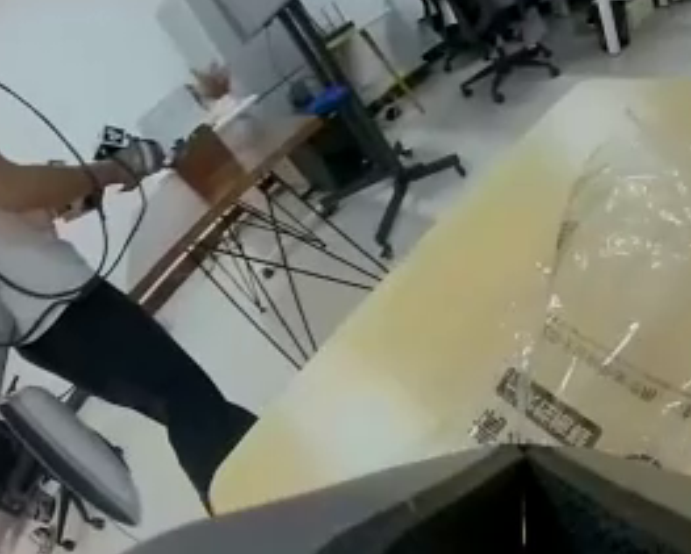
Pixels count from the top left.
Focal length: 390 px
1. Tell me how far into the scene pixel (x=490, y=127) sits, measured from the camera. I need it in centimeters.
Approximately 200.6cm.
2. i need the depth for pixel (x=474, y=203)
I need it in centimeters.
Approximately 37.5cm.
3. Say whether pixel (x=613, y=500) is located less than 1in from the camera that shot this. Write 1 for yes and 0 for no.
0
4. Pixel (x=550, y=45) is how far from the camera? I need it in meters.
Approximately 2.280m.
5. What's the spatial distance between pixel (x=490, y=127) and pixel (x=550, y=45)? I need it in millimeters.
Approximately 1042mm.
